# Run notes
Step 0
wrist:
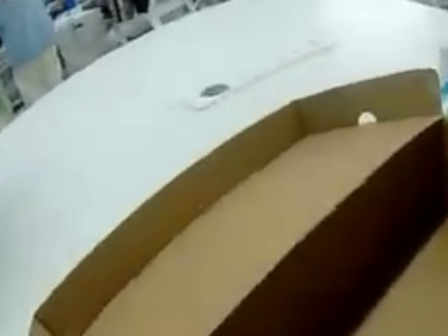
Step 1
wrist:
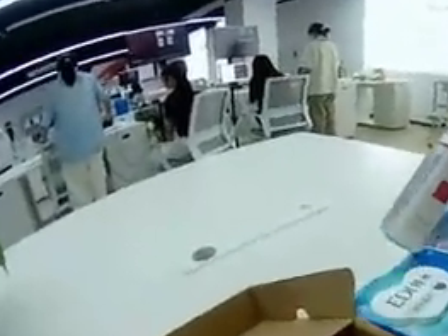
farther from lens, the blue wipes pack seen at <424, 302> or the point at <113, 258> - the point at <113, 258>
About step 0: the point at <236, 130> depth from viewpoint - 43 centimeters
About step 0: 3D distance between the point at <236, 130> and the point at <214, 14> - 67 centimeters
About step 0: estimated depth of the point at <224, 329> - 14 centimeters
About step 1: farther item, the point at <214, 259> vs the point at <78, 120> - the point at <78, 120>
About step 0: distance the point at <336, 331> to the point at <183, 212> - 16 centimeters
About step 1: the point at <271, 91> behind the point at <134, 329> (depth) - 265 centimeters
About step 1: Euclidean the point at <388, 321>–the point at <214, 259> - 30 centimeters
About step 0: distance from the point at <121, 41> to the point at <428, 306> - 273 centimeters
